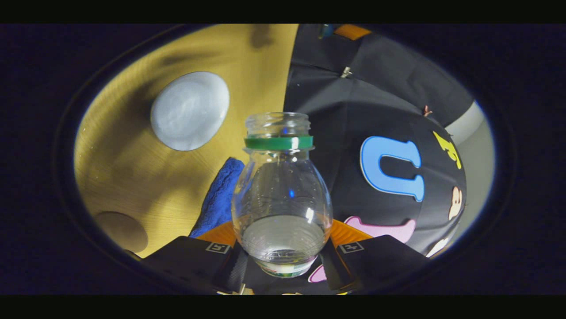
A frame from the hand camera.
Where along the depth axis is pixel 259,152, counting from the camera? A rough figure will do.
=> 7cm or so.
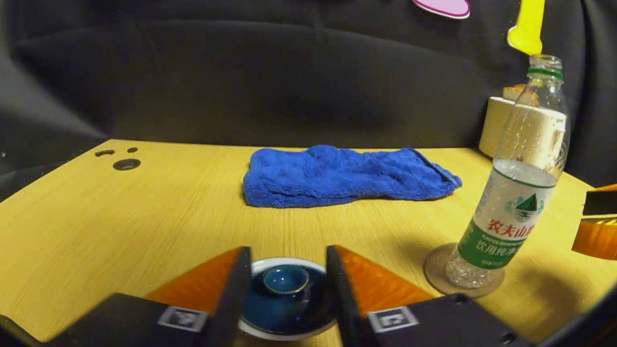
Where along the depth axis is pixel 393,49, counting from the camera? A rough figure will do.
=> 42cm or so.
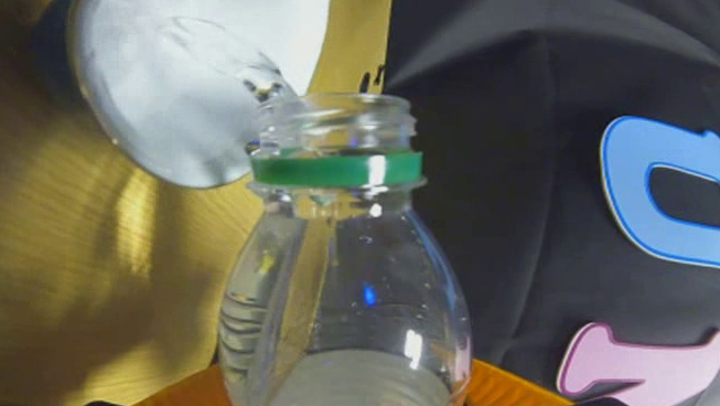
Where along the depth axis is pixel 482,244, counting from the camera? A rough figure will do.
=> 39cm or so.
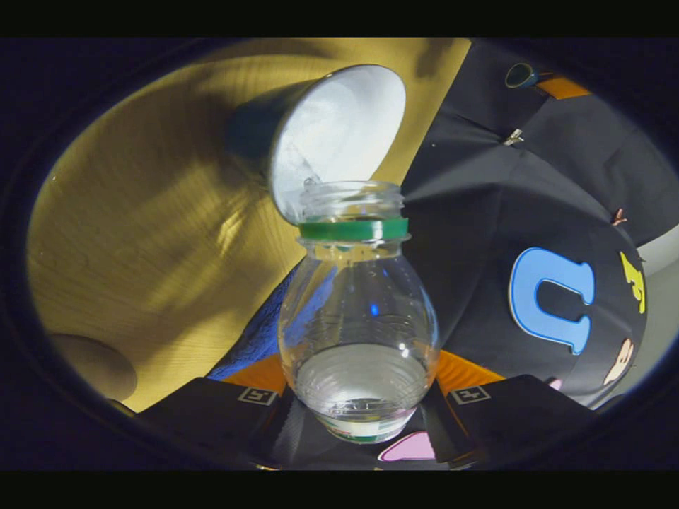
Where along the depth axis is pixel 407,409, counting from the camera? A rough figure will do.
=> 7cm or so.
